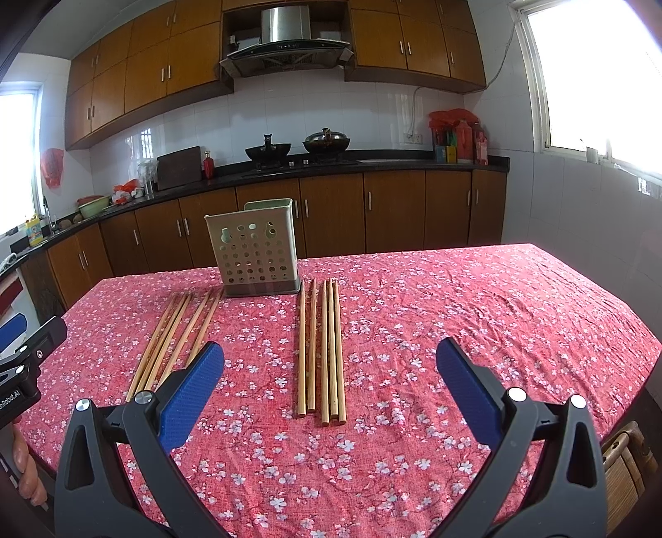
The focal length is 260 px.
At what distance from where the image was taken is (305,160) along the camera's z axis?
1.544m

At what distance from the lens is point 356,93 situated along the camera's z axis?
1.709 metres

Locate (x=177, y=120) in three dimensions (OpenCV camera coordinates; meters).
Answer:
(-1.282, -1.241, 1.584)

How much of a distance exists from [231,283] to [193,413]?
0.351 meters

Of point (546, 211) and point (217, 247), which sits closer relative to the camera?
point (217, 247)

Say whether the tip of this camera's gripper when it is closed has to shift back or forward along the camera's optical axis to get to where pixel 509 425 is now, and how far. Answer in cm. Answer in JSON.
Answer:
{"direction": "back", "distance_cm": 8.0}

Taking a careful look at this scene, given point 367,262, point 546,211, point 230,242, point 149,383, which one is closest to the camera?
point 149,383

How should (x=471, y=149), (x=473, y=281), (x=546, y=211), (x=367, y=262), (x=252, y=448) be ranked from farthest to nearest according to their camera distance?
(x=471, y=149) → (x=546, y=211) → (x=367, y=262) → (x=473, y=281) → (x=252, y=448)

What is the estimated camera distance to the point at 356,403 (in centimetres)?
21.8

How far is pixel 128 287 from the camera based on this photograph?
0.465m

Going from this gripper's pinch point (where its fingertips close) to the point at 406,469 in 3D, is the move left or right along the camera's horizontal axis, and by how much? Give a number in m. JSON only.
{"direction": "right", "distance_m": 0.059}

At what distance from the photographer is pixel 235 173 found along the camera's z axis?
1819mm

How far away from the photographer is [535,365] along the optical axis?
21.3cm

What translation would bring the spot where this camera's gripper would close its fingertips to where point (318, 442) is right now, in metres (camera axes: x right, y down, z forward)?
(-0.011, 0.111, 0.052)

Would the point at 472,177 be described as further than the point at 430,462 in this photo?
Yes

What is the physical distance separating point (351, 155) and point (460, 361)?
2.069 m

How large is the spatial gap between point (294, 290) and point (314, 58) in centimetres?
183.1

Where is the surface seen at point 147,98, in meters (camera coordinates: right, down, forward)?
(-1.313, -1.227, 1.161)

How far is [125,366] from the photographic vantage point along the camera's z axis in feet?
0.816

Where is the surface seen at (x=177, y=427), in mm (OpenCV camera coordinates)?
(-51, 52, 61)

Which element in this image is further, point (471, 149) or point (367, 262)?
point (471, 149)

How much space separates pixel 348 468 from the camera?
0.515ft

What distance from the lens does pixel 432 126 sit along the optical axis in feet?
5.923

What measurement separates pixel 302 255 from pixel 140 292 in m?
1.205

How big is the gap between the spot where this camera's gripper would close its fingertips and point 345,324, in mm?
210

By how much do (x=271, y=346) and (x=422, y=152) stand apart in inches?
85.63

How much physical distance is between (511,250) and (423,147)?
5.801ft
